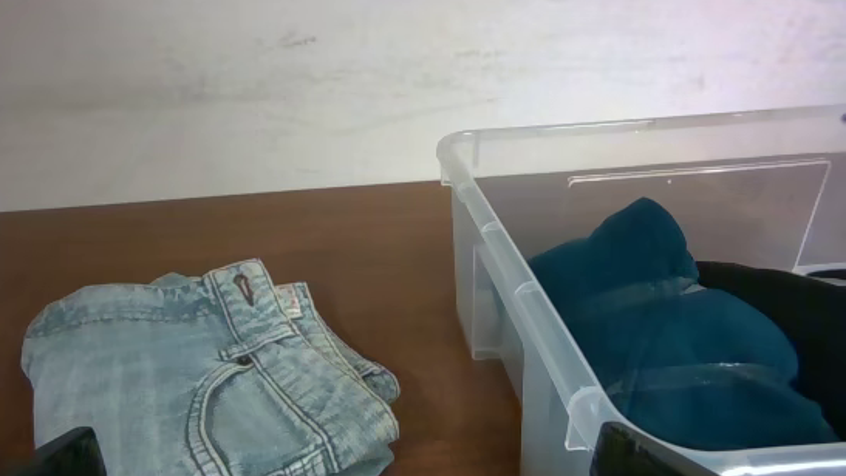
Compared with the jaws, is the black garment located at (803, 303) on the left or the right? Right
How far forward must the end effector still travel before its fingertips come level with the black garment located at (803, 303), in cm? 18.1 centimeters
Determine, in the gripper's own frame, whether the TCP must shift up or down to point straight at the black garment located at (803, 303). Down
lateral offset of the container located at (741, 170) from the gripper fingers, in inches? Right by 11.0 inches
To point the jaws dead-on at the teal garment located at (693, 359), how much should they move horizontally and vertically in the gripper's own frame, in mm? Right by 171 millimeters and down by 75 millimeters
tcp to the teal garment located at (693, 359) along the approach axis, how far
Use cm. 13.5 centimeters
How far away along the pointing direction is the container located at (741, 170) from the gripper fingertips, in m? 0.283 meters
